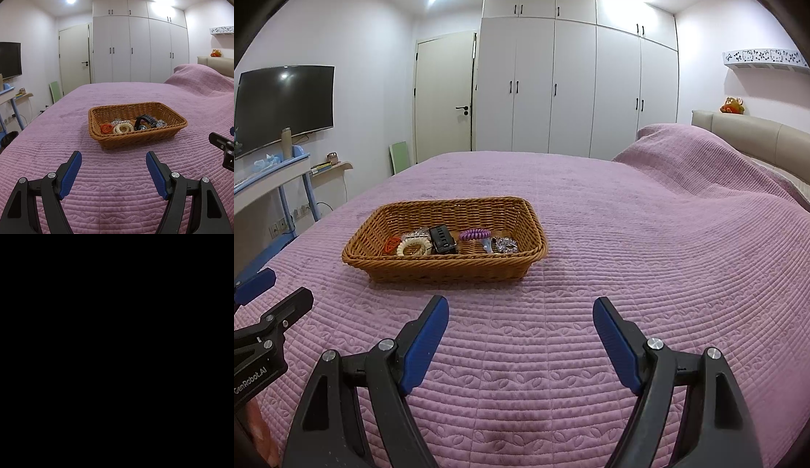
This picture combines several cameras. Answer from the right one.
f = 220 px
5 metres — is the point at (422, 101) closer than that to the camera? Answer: yes
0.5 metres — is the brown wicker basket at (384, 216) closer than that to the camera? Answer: yes
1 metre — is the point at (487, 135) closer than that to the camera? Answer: no
